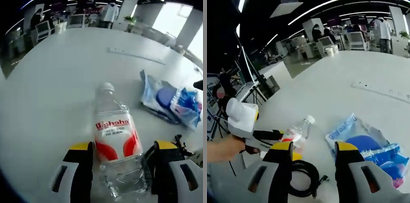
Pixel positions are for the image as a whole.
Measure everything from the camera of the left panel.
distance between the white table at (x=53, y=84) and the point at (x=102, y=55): 187 mm
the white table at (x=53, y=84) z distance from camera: 190 mm
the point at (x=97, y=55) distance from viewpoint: 279 mm
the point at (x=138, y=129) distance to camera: 146 mm
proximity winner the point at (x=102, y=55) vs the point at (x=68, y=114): The point at (x=68, y=114)
